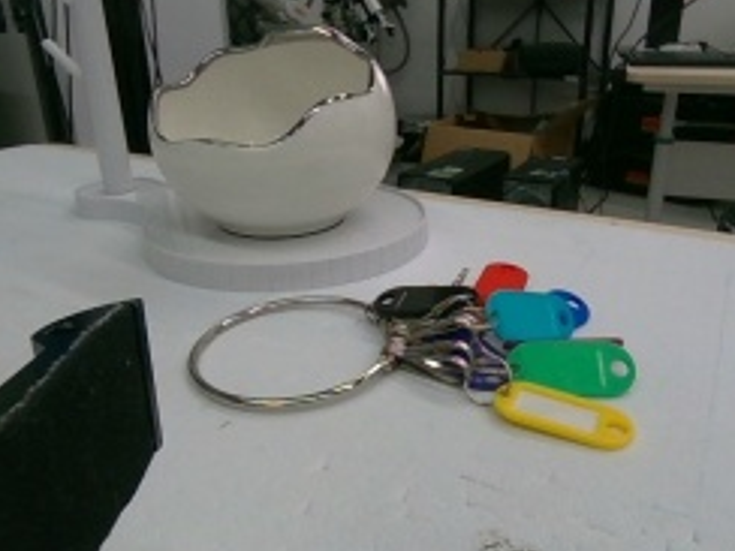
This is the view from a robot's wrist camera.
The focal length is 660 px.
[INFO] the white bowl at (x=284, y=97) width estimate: 123 millimeters
